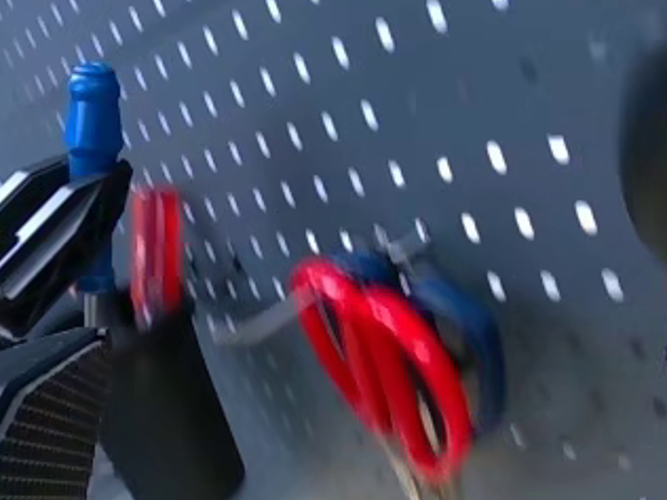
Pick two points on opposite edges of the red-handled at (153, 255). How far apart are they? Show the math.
Physical span: about 2.5 cm
Opposite edges: (131, 255), (184, 255)
Apparent span = 184 - 131 = 53 px
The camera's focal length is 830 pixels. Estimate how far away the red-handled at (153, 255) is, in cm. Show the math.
Depth = focal length * physical span / apparent span = 830 * 2.5 / 53 = 39.2 cm
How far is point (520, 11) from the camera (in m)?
0.22
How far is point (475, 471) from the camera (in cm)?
35.0
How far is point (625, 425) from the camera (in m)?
0.27
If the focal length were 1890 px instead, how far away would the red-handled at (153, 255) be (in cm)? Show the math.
Depth = focal length * physical span / apparent span = 1890 * 2.5 / 53 = 89.2 cm
